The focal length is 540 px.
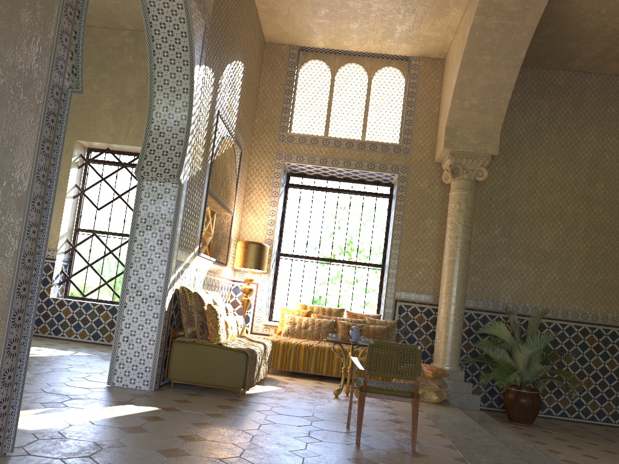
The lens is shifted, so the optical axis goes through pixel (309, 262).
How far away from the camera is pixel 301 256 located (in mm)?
13896

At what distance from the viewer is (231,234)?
1198 cm

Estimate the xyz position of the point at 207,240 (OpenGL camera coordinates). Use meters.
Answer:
(-2.13, 0.45, -11.18)

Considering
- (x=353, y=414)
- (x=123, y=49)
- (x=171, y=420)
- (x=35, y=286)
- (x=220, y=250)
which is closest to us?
(x=35, y=286)

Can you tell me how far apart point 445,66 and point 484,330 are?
20.9 ft

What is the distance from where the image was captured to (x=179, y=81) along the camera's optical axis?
8059 mm

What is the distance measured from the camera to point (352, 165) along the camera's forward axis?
515 inches

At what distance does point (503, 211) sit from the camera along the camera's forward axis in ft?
42.0

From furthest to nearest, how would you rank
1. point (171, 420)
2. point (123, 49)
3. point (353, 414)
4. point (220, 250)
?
point (123, 49), point (220, 250), point (353, 414), point (171, 420)

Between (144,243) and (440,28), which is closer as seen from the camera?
(144,243)

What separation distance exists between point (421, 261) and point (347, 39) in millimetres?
5623

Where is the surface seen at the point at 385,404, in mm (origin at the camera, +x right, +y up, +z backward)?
(1323, -2468, -9258)

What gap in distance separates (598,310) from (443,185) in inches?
182

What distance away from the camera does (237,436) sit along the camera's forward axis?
585 centimetres

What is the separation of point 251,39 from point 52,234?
6798 millimetres

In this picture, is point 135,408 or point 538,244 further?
point 538,244

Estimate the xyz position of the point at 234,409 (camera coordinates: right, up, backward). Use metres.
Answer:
(-1.01, -2.00, -7.23)

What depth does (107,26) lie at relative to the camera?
1367 centimetres

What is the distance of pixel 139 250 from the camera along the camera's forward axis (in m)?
8.02

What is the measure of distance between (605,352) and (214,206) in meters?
9.47

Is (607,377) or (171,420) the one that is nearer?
(171,420)

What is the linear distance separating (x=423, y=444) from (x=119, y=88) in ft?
37.7

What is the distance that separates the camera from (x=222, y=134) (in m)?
10.2
